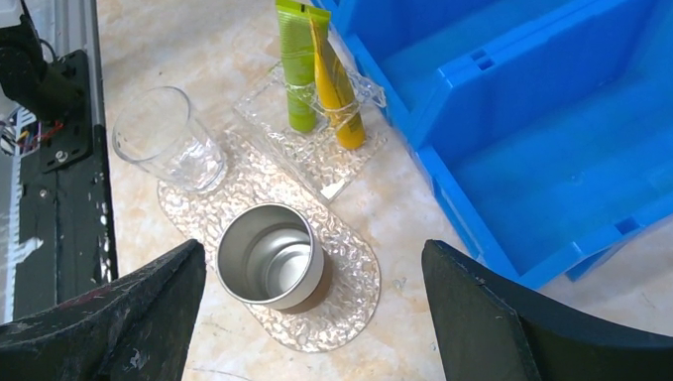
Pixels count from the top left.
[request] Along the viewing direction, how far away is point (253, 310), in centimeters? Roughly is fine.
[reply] 39
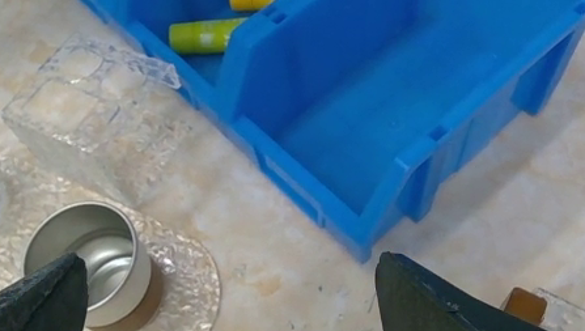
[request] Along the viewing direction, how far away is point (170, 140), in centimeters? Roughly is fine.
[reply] 50
